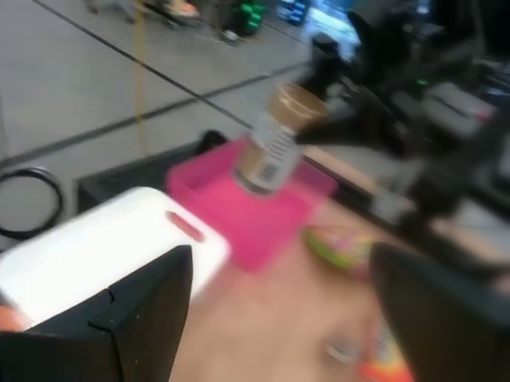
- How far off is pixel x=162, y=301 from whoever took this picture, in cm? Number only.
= 7.9
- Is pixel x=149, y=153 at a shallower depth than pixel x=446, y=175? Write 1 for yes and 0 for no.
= 0
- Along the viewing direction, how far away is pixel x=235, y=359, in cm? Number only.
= 37.8
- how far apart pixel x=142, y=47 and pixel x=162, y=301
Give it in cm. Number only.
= 367.6
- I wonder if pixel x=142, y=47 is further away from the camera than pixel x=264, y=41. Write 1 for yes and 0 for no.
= 0
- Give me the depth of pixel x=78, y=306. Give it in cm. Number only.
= 6.7
